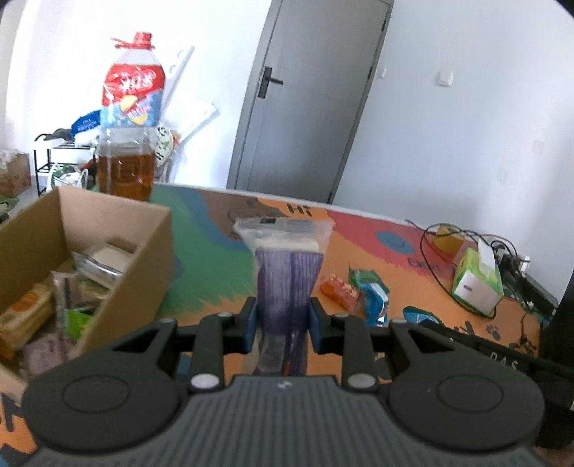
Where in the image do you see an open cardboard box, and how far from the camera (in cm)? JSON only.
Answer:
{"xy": [139, 280], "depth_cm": 17.4}

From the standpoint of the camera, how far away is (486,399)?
0.137 ft

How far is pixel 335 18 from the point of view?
4.609 ft

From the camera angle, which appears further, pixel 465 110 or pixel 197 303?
pixel 465 110

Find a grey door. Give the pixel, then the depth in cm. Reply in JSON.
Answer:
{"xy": [304, 100], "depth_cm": 174.1}

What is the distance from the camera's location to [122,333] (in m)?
0.144

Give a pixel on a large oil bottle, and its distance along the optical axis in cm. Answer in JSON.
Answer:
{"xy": [129, 143], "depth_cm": 36.1}

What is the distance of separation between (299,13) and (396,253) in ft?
5.973

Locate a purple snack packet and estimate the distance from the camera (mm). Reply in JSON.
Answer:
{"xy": [287, 273], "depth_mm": 137}

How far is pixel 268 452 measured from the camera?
1.49 inches

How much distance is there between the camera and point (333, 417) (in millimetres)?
47

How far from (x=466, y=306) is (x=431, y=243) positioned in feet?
0.806

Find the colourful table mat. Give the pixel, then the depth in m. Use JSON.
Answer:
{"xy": [215, 280], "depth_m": 0.320}

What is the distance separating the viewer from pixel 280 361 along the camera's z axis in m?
0.123

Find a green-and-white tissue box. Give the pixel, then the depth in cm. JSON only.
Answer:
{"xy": [475, 283], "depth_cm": 38.7}

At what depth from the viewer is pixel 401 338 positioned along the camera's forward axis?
0.082m

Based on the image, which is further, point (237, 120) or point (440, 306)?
point (237, 120)

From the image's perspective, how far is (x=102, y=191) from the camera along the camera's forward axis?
0.380 meters

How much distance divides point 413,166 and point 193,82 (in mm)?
1501

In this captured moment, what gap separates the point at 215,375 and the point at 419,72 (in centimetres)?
172.0

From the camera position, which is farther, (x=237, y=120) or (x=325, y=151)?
(x=325, y=151)

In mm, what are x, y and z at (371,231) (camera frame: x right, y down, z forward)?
(193, -20, 571)

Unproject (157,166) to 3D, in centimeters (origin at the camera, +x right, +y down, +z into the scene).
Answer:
(-80.1, -46.9, 151.1)
